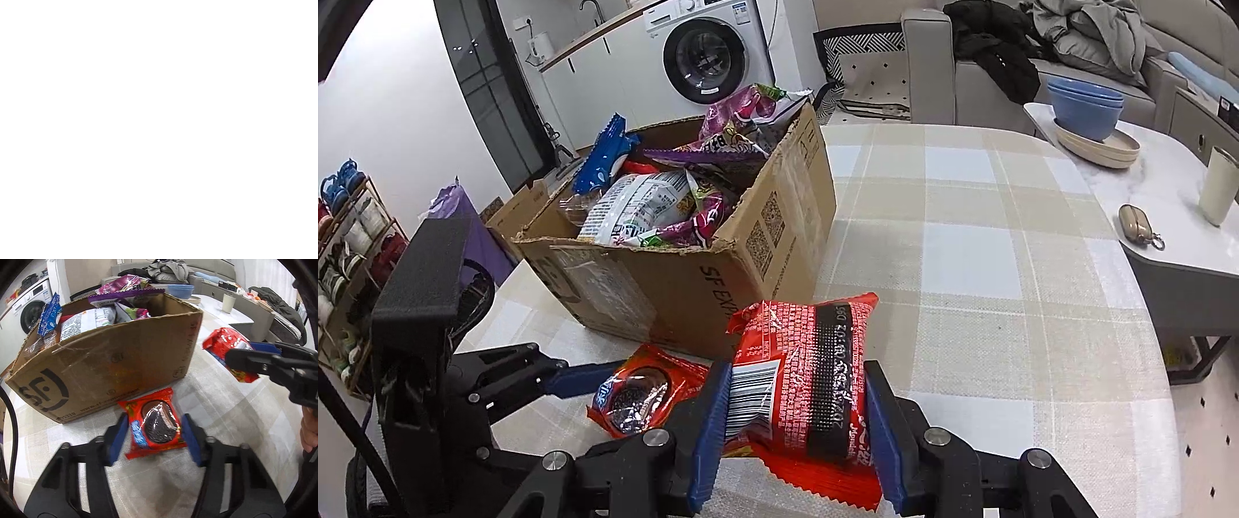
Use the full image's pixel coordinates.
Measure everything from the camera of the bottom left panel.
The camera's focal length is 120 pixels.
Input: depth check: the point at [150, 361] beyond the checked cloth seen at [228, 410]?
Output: nope
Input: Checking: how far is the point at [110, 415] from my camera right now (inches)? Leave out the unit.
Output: 6.7
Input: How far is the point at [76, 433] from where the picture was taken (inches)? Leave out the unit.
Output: 5.9
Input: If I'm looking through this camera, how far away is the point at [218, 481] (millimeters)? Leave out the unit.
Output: 38
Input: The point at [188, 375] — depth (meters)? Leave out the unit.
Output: 0.207
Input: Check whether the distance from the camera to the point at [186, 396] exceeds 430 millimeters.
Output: nope
